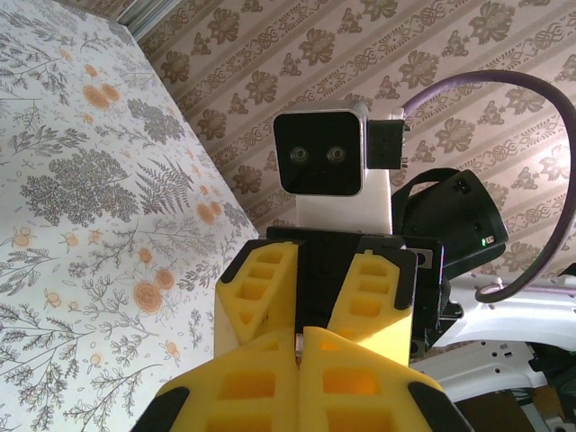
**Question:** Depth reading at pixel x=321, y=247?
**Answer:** About 17.6cm.

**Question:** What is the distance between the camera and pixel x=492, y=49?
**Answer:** It's roughly 60.8cm from the lens.

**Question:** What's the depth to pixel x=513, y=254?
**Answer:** Estimated at 69.4cm.

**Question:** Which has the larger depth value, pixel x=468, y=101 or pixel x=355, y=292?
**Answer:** Pixel x=468, y=101 is the more distant one.

